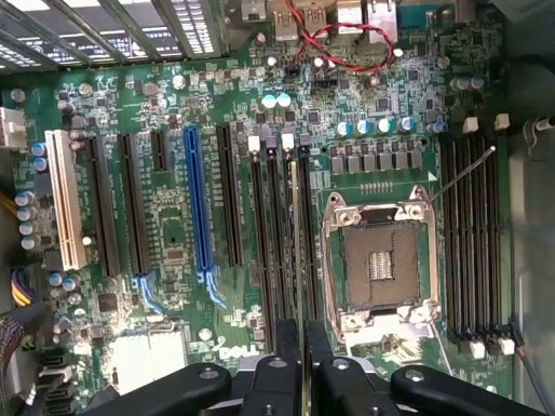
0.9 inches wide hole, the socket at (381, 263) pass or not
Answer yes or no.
no
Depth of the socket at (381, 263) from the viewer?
I'd estimate 11.3 inches.
